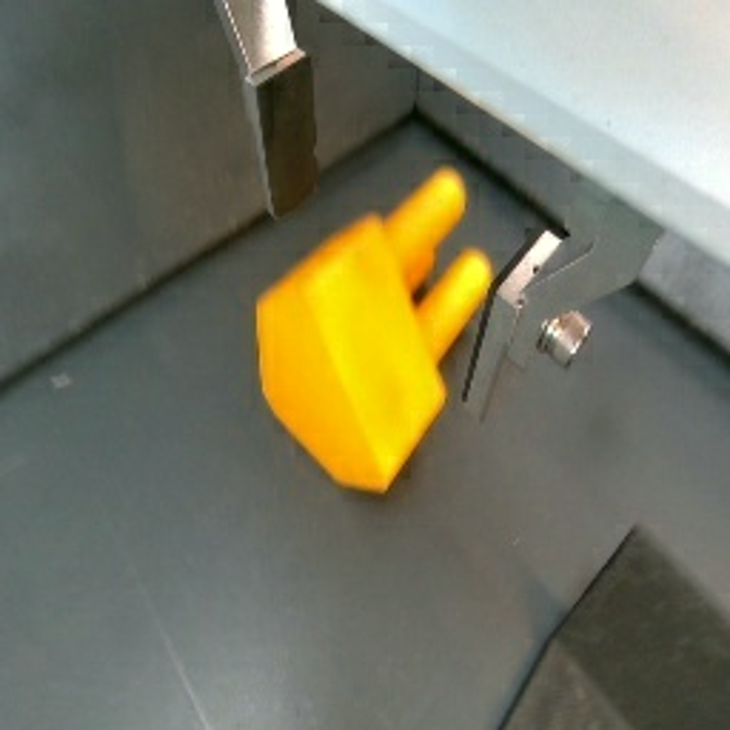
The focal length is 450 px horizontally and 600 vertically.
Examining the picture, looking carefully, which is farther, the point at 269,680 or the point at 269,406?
the point at 269,406

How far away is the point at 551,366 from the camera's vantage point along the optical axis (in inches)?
8.57

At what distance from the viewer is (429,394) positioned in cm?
17.1

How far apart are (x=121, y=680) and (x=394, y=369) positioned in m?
0.123

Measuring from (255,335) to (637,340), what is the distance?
19.5 centimetres

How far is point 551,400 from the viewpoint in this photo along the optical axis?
0.208 metres

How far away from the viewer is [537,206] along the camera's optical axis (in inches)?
10.30

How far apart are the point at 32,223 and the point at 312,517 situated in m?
0.155

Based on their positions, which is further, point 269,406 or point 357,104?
point 357,104

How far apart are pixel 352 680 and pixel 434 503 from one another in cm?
6.0

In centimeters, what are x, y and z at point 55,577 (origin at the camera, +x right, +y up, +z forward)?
(-11.1, -5.9, 16.3)

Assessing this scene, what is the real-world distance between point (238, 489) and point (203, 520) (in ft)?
0.052

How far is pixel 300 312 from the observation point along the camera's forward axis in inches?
5.69

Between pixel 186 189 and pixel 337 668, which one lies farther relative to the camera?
pixel 186 189

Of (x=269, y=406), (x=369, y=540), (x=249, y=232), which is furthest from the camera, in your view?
(x=249, y=232)

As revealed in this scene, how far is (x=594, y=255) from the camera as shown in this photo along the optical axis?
0.092 m

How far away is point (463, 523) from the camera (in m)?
0.180

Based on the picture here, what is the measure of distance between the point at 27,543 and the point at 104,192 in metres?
0.118

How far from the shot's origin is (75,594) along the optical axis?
16.1 centimetres

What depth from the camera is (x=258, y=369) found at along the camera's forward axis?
209 mm

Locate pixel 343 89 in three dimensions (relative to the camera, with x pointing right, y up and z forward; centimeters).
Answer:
(-0.8, 12.5, 26.8)

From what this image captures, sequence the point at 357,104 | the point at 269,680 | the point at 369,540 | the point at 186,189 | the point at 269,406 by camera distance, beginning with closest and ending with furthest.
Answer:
the point at 269,680, the point at 369,540, the point at 269,406, the point at 186,189, the point at 357,104

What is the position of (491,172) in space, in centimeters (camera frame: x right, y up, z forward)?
(8.5, 9.0, 27.7)
